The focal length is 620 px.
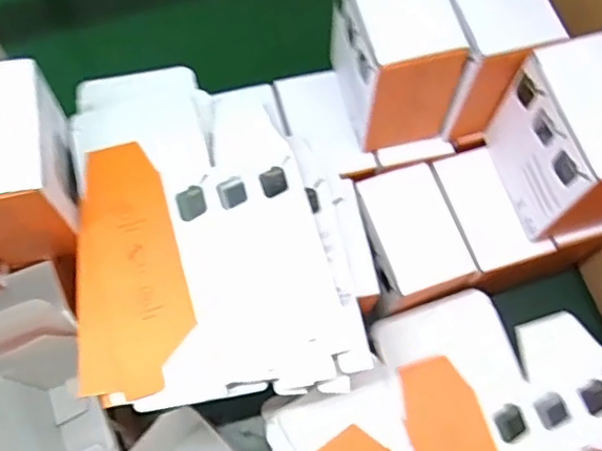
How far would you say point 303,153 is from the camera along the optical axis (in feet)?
1.637

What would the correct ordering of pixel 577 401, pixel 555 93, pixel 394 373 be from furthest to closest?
pixel 394 373
pixel 577 401
pixel 555 93

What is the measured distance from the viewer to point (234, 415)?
0.548 metres

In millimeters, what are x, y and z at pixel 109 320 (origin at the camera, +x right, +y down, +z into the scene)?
(-130, 65, 418)

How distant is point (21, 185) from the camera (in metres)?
0.368

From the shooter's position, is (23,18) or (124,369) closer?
(124,369)

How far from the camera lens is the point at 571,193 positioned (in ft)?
1.348

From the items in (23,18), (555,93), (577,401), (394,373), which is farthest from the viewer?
(23,18)

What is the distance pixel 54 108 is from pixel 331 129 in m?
0.216

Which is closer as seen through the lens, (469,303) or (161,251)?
(161,251)

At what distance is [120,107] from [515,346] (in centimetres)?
35.5

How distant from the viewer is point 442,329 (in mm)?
498

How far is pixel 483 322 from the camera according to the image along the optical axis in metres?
0.487

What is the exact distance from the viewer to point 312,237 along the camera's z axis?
443 millimetres

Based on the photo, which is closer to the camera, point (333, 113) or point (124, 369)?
point (124, 369)

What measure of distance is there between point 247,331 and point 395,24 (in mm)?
229

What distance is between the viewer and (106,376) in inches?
15.96

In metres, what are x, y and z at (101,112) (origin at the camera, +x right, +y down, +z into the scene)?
(-0.155, -0.088, 0.478)

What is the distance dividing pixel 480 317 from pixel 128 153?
298 millimetres

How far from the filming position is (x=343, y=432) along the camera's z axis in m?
0.480

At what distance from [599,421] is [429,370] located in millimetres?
121

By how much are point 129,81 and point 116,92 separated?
16 millimetres

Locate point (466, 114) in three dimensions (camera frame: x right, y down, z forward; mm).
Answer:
(136, -91, 515)
